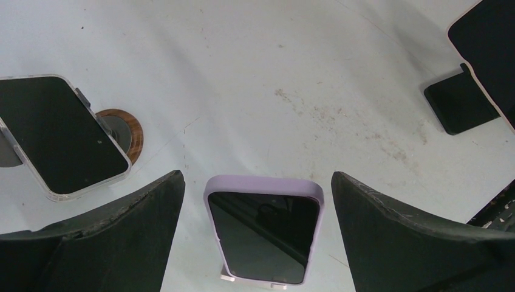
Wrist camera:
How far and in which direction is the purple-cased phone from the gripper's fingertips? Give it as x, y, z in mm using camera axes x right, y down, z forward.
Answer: [-11, 4, 2]
